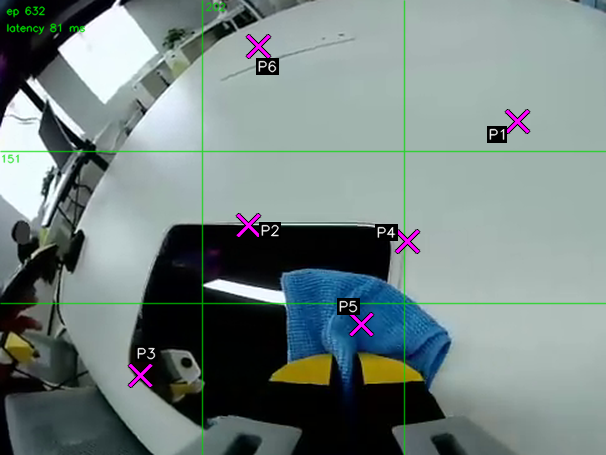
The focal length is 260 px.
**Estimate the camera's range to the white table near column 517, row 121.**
The camera is separated from the white table near column 517, row 121 by 151mm.

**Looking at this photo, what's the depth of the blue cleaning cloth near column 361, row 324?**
The distance between the lens and the blue cleaning cloth near column 361, row 324 is 109mm.

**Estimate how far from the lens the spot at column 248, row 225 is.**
The distance from the camera to the spot at column 248, row 225 is 206mm.

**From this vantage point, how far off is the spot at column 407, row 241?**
In this image, the depth of the spot at column 407, row 241 is roughly 147mm.

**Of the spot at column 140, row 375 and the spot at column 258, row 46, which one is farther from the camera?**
Of the pair the spot at column 258, row 46 and the spot at column 140, row 375, the one farther out is the spot at column 258, row 46.

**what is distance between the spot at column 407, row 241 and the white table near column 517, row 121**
Measured point to point, the spot at column 407, row 241 and the white table near column 517, row 121 are 151mm apart.

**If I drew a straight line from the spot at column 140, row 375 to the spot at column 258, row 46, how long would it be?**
The Euclidean distance from the spot at column 140, row 375 to the spot at column 258, row 46 measures 655mm.

